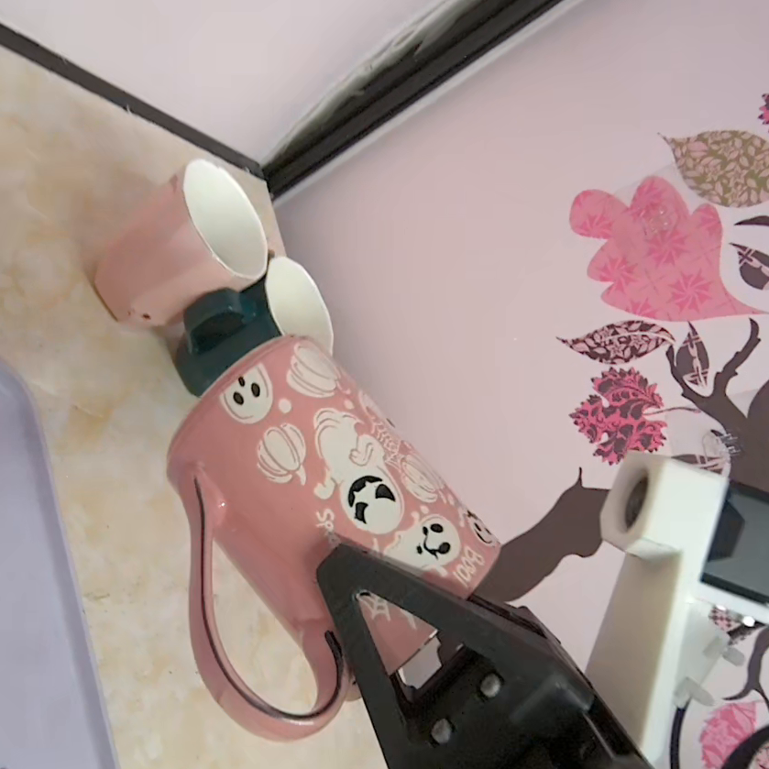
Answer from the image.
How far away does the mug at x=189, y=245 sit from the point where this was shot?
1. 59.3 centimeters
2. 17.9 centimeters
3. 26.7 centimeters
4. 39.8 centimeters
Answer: 4.
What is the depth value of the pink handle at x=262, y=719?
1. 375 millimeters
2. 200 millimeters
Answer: 2.
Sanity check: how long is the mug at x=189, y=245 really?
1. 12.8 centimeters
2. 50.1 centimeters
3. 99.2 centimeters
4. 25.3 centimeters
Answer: 1.
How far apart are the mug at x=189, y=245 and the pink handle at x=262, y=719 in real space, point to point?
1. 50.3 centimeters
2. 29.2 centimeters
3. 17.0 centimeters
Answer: 2.
